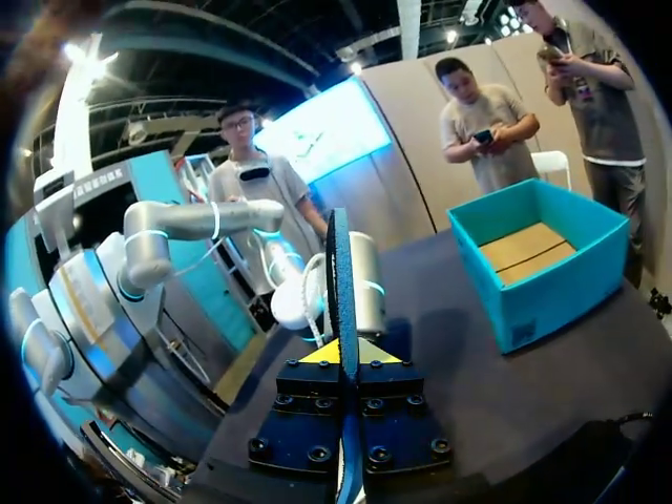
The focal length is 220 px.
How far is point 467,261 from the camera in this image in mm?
451

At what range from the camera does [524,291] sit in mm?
214

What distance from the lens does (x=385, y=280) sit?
68.1 centimetres

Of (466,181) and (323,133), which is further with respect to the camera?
(466,181)

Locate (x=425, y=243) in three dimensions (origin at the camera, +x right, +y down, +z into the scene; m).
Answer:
(0.271, -0.055, 0.770)

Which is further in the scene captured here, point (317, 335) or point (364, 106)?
point (364, 106)

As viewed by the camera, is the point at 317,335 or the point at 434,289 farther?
the point at 434,289

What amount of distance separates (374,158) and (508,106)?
1190 mm

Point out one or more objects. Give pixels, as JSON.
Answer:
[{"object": "insole", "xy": [341, 282]}]

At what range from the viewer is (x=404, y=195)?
1795mm

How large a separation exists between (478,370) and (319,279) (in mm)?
317

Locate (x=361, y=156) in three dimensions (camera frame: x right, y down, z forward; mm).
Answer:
(85, -796, 1611)

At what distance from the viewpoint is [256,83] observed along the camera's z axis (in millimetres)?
3851

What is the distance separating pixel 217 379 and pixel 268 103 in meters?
5.956

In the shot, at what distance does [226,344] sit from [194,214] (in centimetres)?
229.8

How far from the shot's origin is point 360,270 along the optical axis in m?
0.346

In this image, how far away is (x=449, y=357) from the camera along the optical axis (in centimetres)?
33.3

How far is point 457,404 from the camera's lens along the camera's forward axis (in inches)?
9.71
